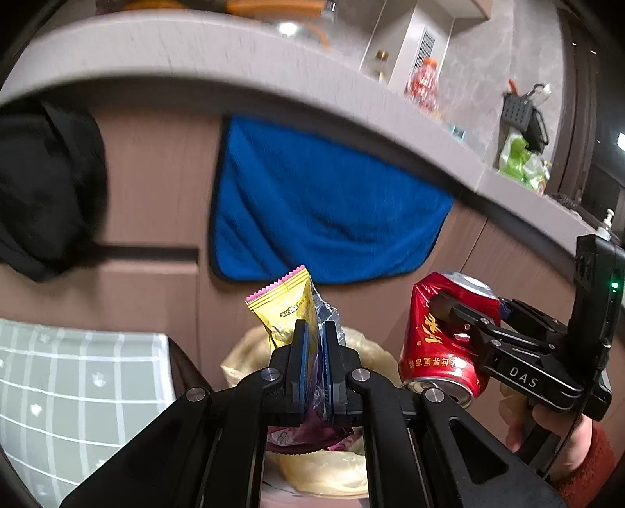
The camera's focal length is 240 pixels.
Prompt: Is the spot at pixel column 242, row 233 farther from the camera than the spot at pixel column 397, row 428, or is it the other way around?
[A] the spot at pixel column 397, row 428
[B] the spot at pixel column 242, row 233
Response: B

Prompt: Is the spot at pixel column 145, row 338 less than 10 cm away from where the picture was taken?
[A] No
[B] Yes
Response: A

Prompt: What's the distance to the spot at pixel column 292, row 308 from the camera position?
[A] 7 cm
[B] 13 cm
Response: B

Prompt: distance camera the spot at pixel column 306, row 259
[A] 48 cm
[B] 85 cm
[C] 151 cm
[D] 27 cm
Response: D

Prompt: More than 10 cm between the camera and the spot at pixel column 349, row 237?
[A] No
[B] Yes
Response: B

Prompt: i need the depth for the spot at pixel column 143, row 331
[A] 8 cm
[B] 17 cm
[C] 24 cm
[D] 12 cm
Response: C

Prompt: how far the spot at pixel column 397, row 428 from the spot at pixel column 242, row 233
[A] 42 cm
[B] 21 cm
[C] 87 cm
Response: B

